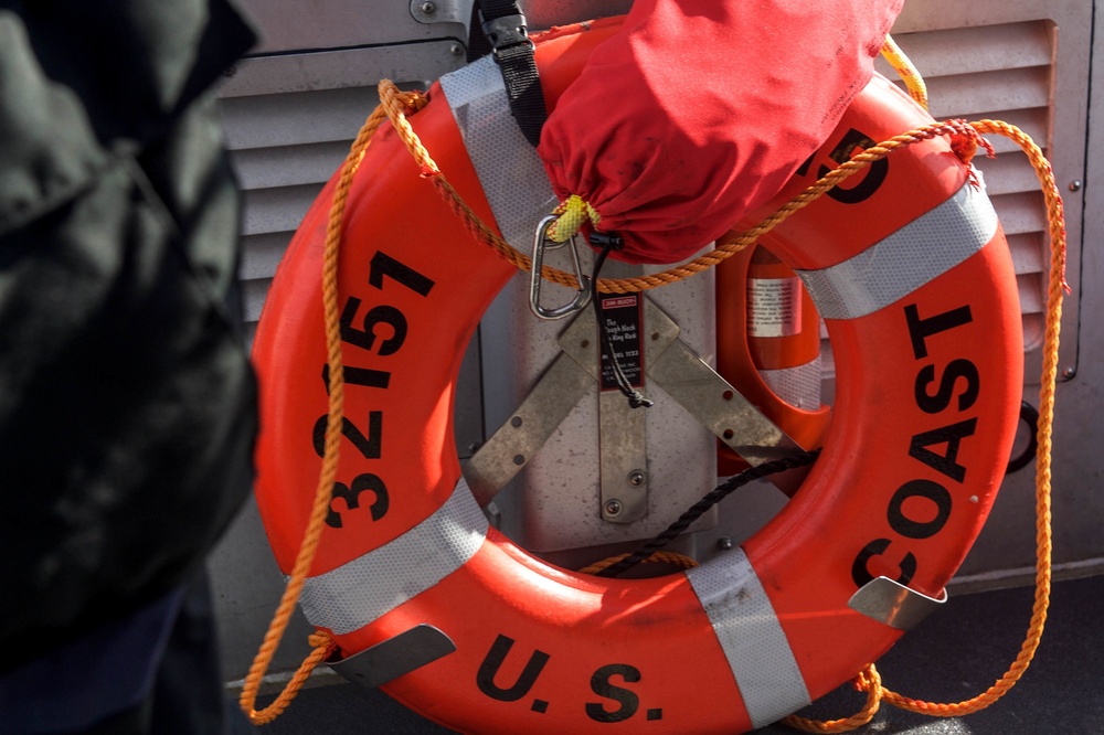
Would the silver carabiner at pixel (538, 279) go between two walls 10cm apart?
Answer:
yes
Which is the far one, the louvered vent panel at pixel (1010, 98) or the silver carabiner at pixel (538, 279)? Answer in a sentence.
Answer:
Given the louvered vent panel at pixel (1010, 98) and the silver carabiner at pixel (538, 279), the farther one from the lens is the louvered vent panel.
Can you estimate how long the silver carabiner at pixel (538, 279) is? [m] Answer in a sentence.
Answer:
The longest side of the silver carabiner at pixel (538, 279) is approximately 0.093m.
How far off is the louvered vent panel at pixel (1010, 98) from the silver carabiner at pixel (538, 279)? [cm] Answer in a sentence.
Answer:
Between the silver carabiner at pixel (538, 279) and the louvered vent panel at pixel (1010, 98), the distance is 74.9cm.
